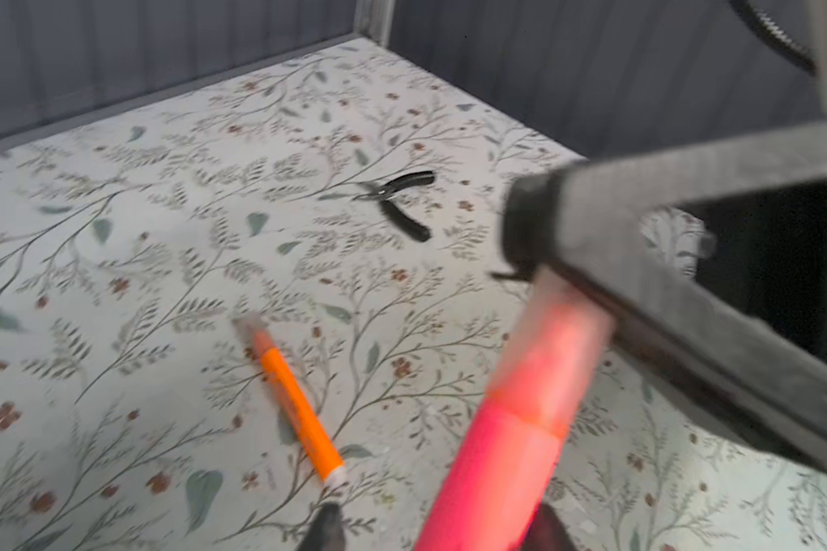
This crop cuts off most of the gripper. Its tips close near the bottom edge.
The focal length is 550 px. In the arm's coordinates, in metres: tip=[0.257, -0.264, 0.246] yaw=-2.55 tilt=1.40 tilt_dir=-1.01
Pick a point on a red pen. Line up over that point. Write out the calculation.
Red pen: at (462, 519)
Going straight down, the gripper lands at: (427, 538)
Gap right in the image ≈ 0.002 m
Gap up in the image ≈ -0.004 m
Image right, in the arm's axes = (cos(yaw), sin(yaw)) = (cos(-2.55), sin(-2.55)) = (-0.830, -0.558)
Image up, in the arm's axes = (-sin(yaw), cos(yaw)) = (0.558, -0.830)
Move = gap right × image right + gap up × image up = 0.002 × (-0.830, -0.558) + (-0.004) × (0.558, -0.830) = (-0.004, 0.002) m
New position = tip + move = (0.257, -0.264) + (-0.004, 0.002) = (0.253, -0.262) m
Distance to move = √((-0.004)² + 0.002²) = 0.004 m
Lined up before the move (within 0.02 m)? 0.004 < 0.02, so yes
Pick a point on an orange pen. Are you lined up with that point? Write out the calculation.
Orange pen: at (298, 402)
Going straight down, the gripper lands at: (427, 538)
Gap right in the image ≈ -0.045 m
Gap up in the image ≈ 0.172 m
Image right, in the arm's axes = (cos(yaw), sin(yaw)) = (cos(-2.55), sin(-2.55)) = (-0.830, -0.558)
Image up, in the arm's axes = (-sin(yaw), cos(yaw)) = (0.558, -0.830)
Move = gap right × image right + gap up × image up = -0.045 × (-0.830, -0.558) + 0.172 × (0.558, -0.830) = (0.133, -0.118) m
New position = tip + move = (0.257, -0.264) + (0.133, -0.118) = (0.390, -0.382) m
Distance to move = √(0.133² + (-0.118)²) = 0.178 m
Lined up (within 0.02 m)? 0.178 ≥ 0.02, so no
